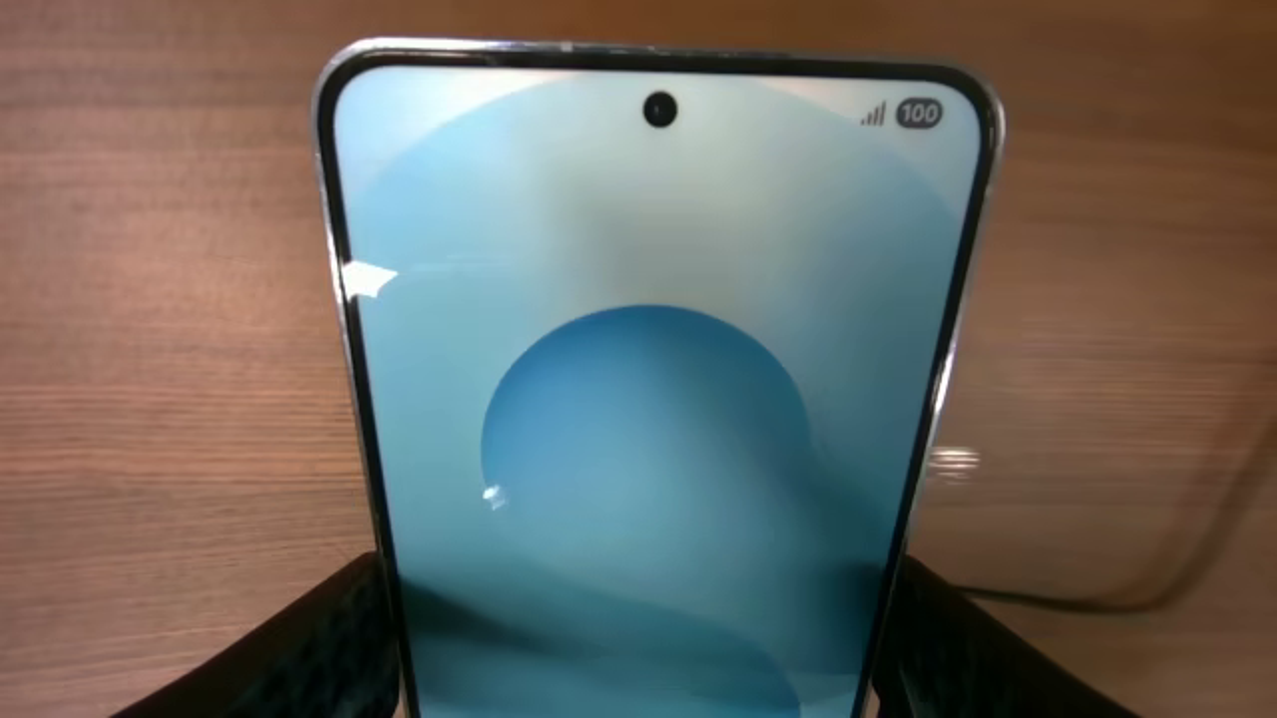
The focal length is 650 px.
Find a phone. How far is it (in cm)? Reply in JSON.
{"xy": [653, 230], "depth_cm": 7.2}
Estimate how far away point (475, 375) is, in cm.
7.8
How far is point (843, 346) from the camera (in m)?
0.077
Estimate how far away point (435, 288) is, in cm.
7.4
